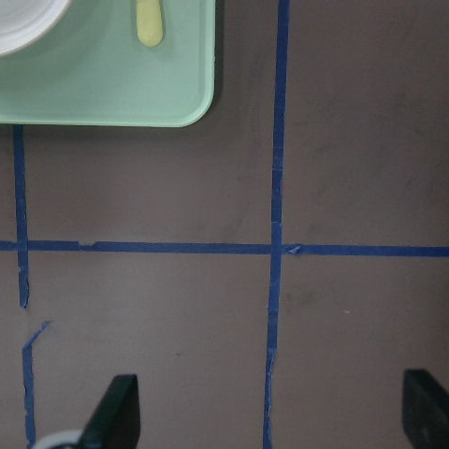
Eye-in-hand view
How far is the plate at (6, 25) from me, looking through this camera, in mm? The camera is 382 mm from the plate at (6, 25).
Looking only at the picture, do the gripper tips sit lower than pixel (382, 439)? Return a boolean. False.
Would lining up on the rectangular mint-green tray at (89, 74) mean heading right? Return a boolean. False
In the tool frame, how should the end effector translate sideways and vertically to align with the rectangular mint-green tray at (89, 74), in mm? To line the gripper up with the rectangular mint-green tray at (89, 74) in its own frame, it should move 146 mm to the left and 169 mm up.
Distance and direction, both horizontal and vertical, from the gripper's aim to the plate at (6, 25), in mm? You'd go 217 mm to the left and 211 mm up.
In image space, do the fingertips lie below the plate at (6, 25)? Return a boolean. True.
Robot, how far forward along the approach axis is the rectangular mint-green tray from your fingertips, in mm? About 247 mm.
